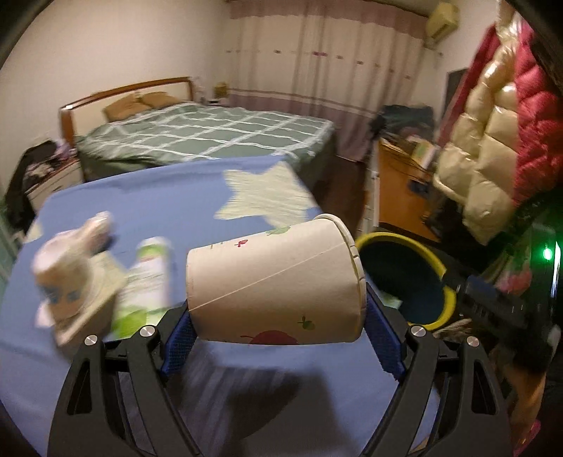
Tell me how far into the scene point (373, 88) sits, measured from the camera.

around 2.20 metres

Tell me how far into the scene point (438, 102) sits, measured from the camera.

around 1.91 metres

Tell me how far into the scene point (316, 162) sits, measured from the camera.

around 1.51 metres

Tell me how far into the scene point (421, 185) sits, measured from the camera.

around 0.95 metres

